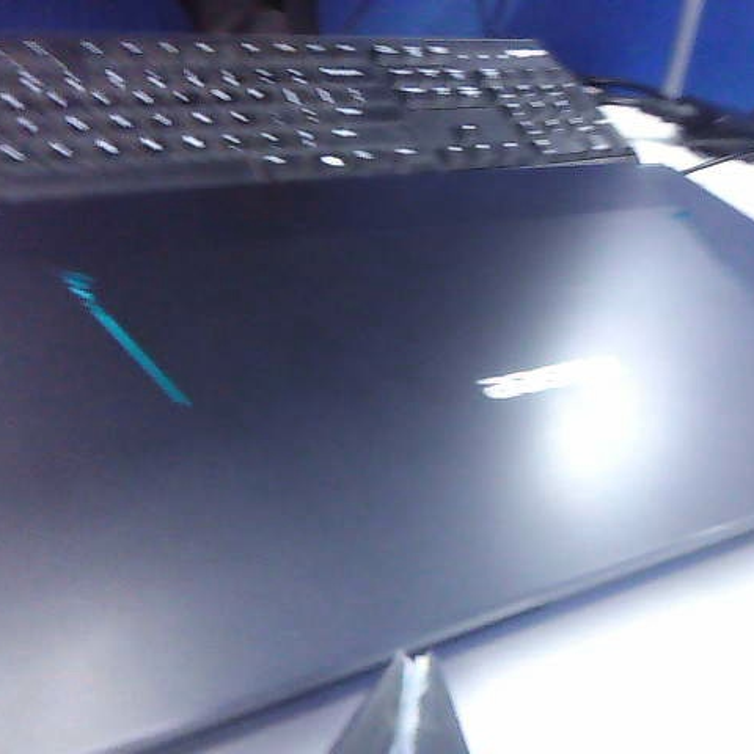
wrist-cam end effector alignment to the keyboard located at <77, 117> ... 18.6 cm left, 2.3 cm up.
